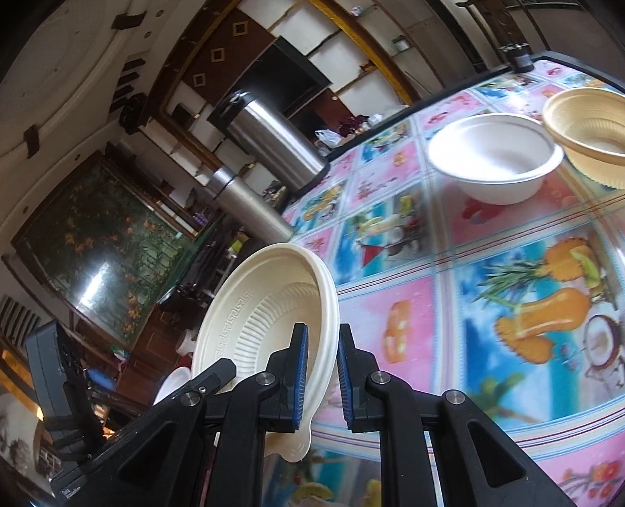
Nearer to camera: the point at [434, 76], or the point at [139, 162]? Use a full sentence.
Looking at the point at [434, 76] and the point at [139, 162], the camera sits closer to the point at [434, 76].
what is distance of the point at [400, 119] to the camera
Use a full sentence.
The distance between the lens and the point at [400, 119] is 0.487 metres.
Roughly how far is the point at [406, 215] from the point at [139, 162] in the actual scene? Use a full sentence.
The point at [406, 215] and the point at [139, 162] are 4.175 metres apart.
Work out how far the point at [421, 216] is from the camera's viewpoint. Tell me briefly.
The camera depth at the point at [421, 216] is 0.236 metres.
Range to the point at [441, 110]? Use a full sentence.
The estimated depth of the point at [441, 110] from the camera is 0.372 metres.
